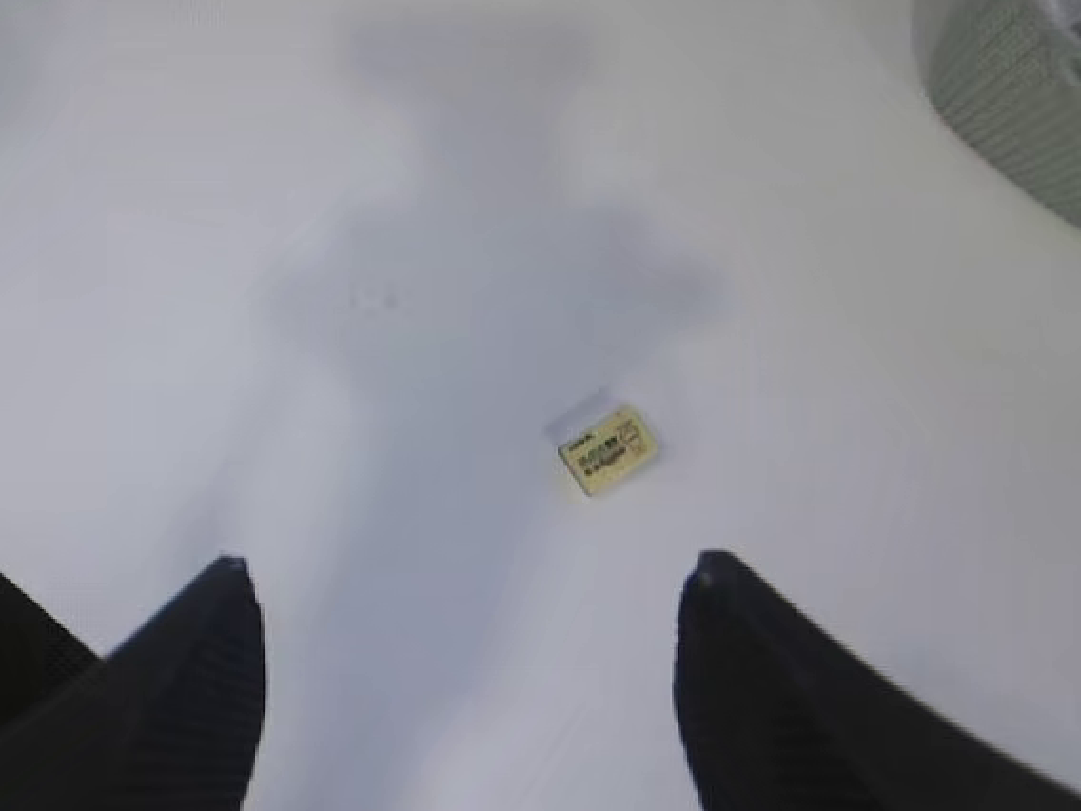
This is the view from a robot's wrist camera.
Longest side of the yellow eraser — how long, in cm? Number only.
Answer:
3.3
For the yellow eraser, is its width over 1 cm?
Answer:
yes
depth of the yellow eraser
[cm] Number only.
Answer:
35.2
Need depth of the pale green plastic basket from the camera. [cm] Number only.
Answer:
33.3
